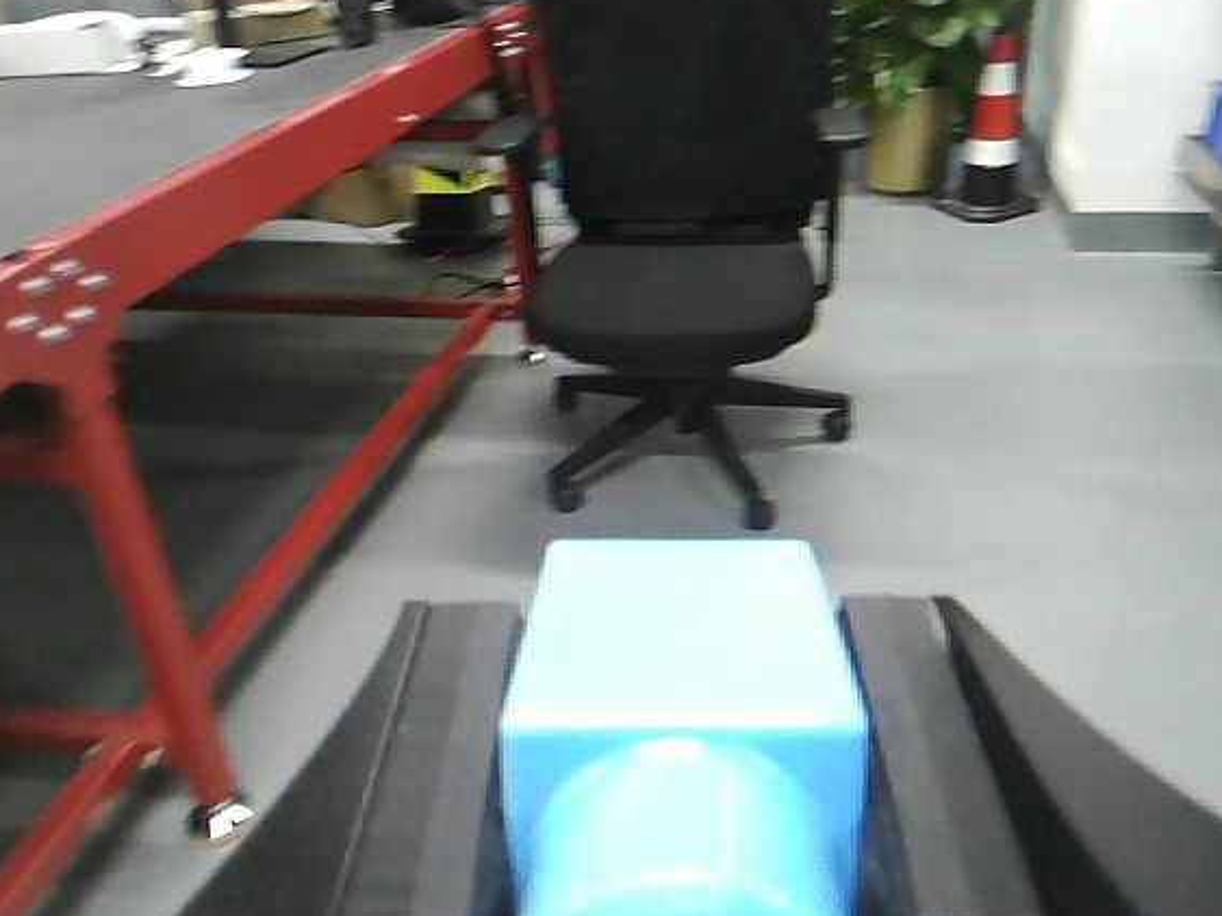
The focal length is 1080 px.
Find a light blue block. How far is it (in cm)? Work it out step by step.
Pixel: (686, 723)
Endpoints: (502, 741), (867, 741)
Apparent size = 867 - 502 = 365 px
Physical size ≈ 2.9 cm
Depth = focal length × physical size / apparent size = 1080 × 2.9 / 365 = 8.6 cm
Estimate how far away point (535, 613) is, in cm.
10.3
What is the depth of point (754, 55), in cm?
187.4
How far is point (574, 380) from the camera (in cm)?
219.8
